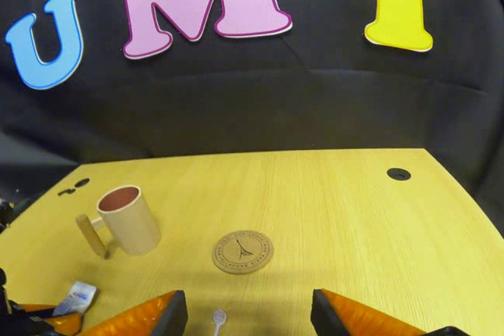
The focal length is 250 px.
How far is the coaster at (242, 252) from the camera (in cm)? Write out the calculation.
True size ≈ 8.7 cm
Edge pixels: (212, 252), (273, 252)
Size in the image = 273 - 212 = 61 px
Depth = focal length · true size / size in the image = 250 · 8.7 / 61 = 35.7 cm
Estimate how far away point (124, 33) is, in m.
0.426
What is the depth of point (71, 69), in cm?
47.8
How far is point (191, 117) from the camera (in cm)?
58.6
